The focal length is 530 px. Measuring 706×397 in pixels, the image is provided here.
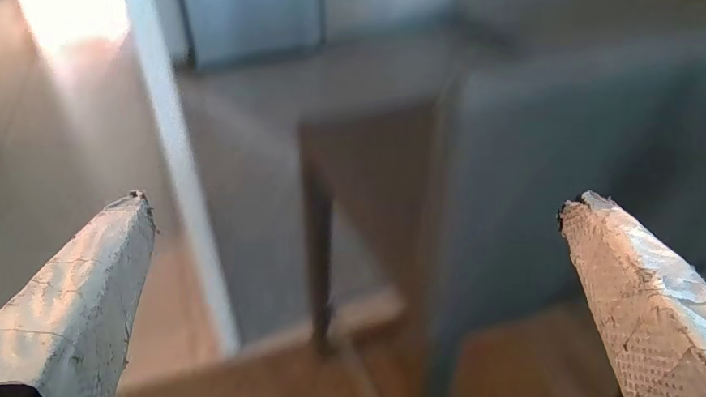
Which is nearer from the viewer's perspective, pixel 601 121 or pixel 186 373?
pixel 601 121

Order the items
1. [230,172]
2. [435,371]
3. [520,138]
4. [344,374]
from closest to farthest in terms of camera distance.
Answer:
[520,138] < [435,371] < [344,374] < [230,172]

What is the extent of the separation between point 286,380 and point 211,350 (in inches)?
7.46

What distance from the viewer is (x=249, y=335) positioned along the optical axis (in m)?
1.15

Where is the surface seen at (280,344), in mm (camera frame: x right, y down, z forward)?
(-157, 323, 1129)

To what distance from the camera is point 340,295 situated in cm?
125.1

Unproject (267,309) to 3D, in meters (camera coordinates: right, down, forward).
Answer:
(-0.201, 0.262, 1.215)

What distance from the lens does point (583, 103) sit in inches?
14.81

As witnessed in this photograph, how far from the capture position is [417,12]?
2.75 m

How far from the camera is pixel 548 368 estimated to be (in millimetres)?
1087

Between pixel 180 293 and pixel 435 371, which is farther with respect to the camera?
pixel 180 293

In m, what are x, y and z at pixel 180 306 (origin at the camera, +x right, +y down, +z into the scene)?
(-0.414, 0.261, 1.226)

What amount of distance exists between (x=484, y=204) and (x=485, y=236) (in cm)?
3.5

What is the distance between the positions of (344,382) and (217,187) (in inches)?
32.25

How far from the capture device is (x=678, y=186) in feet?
1.53

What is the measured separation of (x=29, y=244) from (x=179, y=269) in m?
0.47

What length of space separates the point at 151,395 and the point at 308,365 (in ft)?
1.08

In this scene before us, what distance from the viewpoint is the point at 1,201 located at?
1.57m

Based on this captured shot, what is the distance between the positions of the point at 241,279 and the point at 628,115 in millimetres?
1052

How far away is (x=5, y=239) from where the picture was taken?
1.43 metres

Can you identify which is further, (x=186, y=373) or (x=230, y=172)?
(x=230, y=172)

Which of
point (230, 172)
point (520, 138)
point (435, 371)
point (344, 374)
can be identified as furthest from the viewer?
point (230, 172)

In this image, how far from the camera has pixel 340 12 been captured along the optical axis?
2.61m
